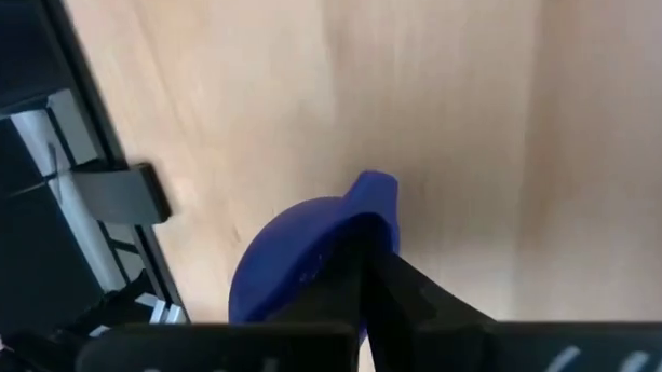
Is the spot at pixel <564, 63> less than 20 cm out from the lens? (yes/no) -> yes
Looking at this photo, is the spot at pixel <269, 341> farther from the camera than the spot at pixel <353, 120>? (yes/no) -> no
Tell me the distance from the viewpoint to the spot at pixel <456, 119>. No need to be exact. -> 9 cm
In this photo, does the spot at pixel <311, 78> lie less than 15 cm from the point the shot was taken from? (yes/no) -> yes
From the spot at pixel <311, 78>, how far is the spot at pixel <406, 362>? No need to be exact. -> 8 cm
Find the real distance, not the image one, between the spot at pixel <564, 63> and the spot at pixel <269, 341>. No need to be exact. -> 9 cm
